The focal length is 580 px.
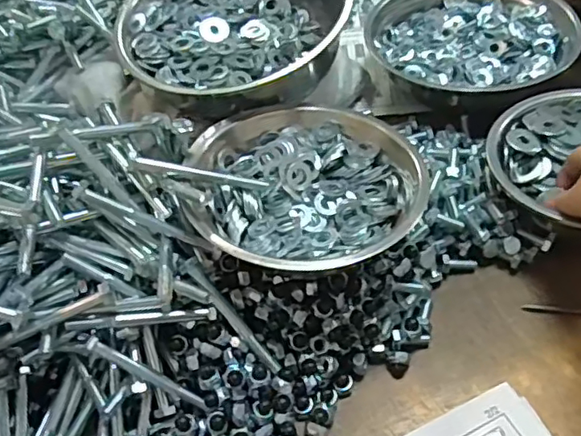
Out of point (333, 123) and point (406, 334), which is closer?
point (406, 334)

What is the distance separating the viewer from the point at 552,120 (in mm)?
537

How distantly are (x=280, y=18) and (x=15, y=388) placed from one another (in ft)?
1.38

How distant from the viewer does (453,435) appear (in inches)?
15.99

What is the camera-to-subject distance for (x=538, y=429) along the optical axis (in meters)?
0.40

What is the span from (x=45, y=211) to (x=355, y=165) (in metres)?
0.24

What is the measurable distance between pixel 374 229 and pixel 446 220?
0.09 m

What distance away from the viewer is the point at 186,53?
56.0 centimetres

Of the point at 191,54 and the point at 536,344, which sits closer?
the point at 536,344

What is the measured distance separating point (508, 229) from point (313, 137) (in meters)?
0.19

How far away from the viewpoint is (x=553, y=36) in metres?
0.64

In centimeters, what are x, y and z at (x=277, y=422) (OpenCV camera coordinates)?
(-0.9, 15.1, 42.1)

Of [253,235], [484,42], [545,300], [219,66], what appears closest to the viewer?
[253,235]

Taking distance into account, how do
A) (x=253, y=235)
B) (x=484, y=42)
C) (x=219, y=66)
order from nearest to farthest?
(x=253, y=235)
(x=219, y=66)
(x=484, y=42)

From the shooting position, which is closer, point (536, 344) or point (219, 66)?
point (536, 344)

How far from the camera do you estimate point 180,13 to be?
23.68 inches

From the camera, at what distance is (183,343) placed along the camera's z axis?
1.438 ft

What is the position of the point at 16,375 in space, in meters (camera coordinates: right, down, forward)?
(-0.199, 0.115, 0.423)

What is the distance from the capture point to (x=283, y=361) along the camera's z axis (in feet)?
1.41

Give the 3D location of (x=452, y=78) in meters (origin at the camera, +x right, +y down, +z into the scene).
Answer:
(0.172, -0.146, 0.625)

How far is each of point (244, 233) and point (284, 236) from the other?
0.03 metres

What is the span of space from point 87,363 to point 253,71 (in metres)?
0.30

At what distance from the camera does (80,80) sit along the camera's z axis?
0.62 metres
